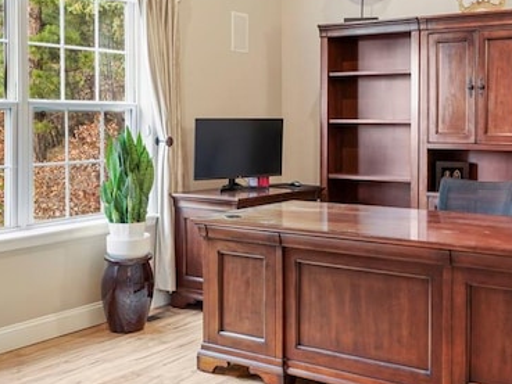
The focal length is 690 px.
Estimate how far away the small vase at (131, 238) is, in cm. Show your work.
Edges: (105, 241), (151, 242)
Actual span ≈ 27.5 cm
Span in pixels = √((151 - 105)² + (242 - 241)²) = 46 px
Distance = focal length · actual span / span in pixels = 690 · 27.5 / 46 = 412.5 cm
